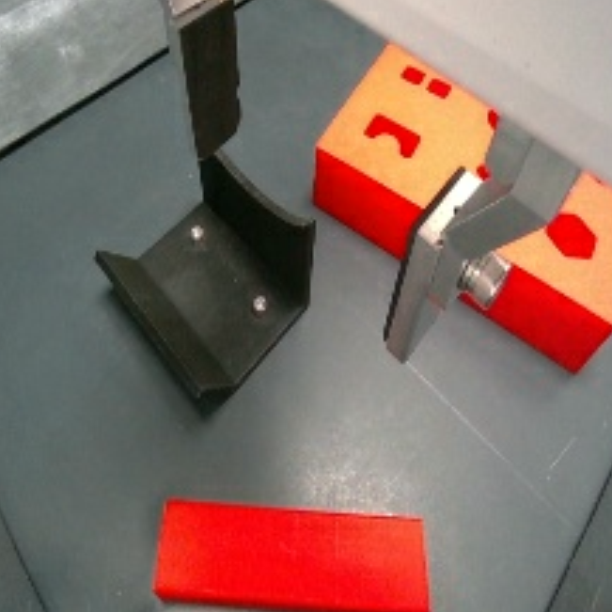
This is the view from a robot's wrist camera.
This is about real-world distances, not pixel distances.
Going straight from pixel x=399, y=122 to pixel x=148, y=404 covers 26 cm.
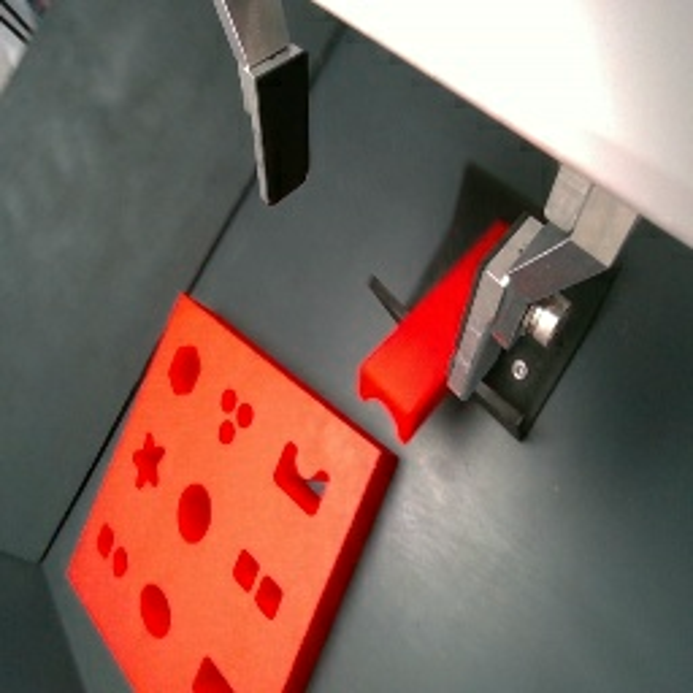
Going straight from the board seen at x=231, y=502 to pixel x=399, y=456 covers 14 cm.
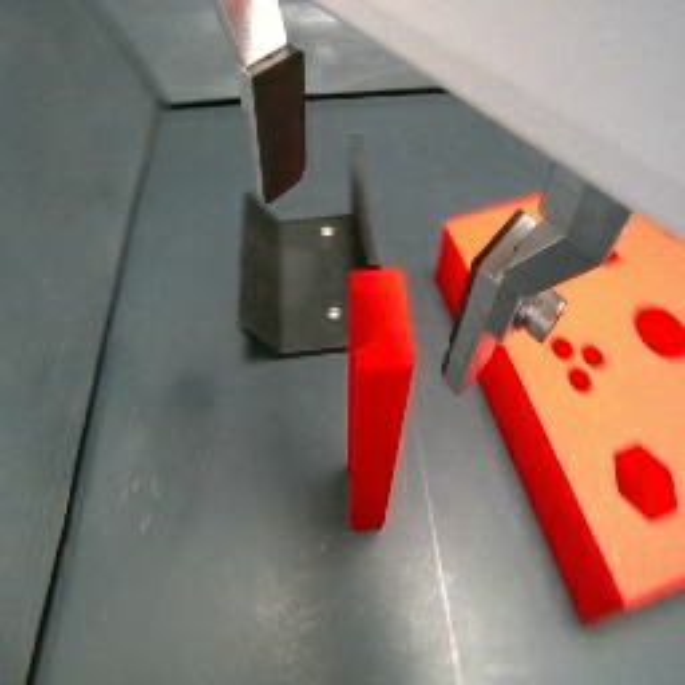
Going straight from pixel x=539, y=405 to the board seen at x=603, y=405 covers 4 cm.
